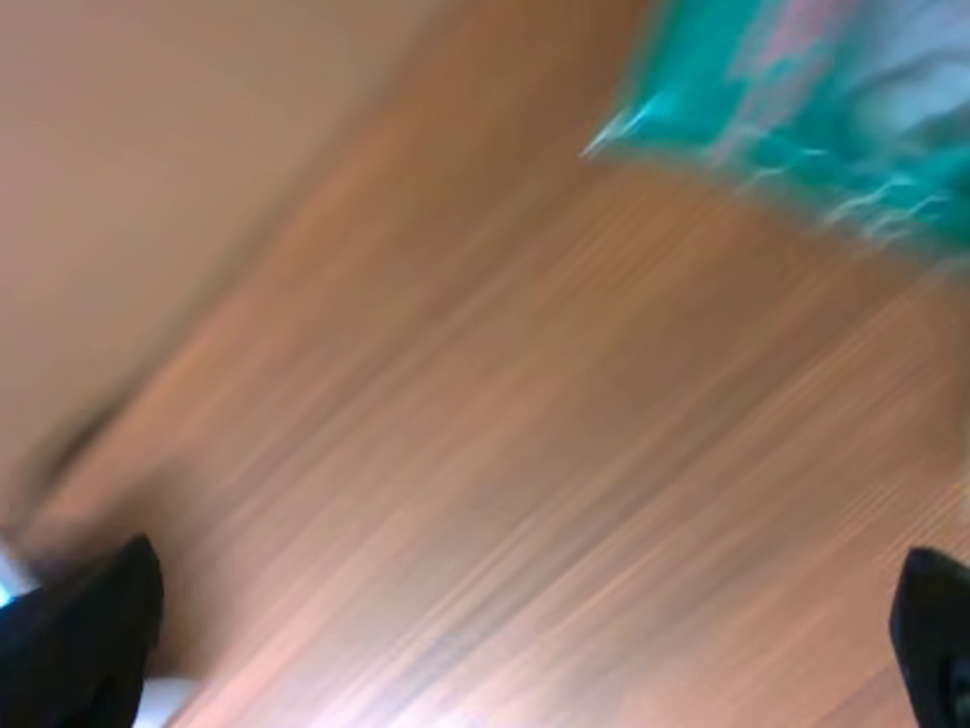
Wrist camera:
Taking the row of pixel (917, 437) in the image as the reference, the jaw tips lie below it.
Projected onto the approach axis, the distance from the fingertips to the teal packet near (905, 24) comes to 23 cm.
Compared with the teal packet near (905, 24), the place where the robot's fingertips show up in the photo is lower.
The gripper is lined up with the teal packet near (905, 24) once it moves 14 cm to the right and 5 cm up.
